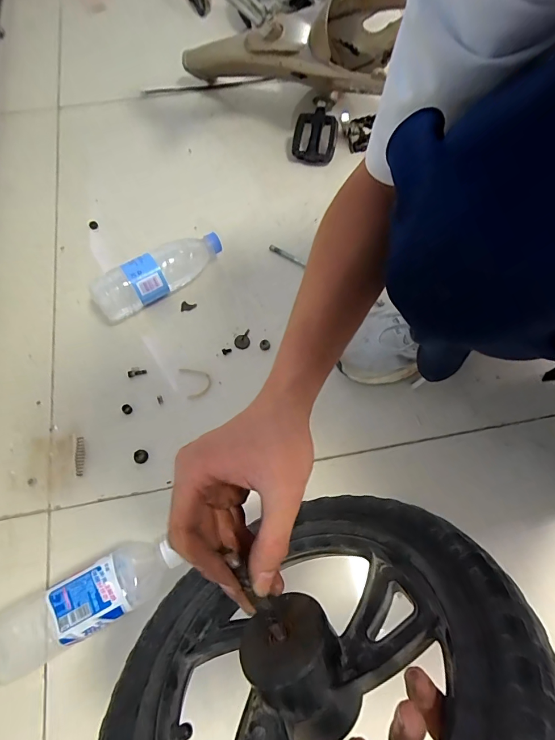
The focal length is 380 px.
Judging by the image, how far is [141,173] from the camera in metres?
0.73

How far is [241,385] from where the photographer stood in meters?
0.55

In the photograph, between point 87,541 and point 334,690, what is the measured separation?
364 millimetres

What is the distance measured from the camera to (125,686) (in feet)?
0.79

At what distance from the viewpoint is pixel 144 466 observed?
1.630ft

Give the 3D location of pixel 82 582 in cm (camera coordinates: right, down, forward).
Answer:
(-20.3, 22.1, 38.1)

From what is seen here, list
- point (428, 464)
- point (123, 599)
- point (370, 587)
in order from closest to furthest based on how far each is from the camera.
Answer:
point (370, 587), point (123, 599), point (428, 464)

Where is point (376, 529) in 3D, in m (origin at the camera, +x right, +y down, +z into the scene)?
(0.073, 0.118, 0.281)

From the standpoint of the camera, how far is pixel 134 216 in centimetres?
72.0

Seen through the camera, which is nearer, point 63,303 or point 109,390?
point 109,390

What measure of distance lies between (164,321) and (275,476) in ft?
1.40

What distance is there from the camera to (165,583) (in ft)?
1.35

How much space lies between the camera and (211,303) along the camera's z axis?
1.981ft

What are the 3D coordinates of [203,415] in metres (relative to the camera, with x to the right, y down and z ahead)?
(-0.104, 0.065, 0.531)

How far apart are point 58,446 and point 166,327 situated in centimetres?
22.3

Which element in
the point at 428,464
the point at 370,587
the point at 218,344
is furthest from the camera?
the point at 218,344

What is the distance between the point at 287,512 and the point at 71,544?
0.38 meters

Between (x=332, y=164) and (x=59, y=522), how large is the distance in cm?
73.8

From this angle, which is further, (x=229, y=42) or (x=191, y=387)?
(x=229, y=42)

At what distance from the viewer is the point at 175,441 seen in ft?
1.67

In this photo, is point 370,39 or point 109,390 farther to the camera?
point 370,39

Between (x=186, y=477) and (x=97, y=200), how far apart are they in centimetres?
65.4

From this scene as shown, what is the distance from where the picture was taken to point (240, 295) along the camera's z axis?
2.012 ft
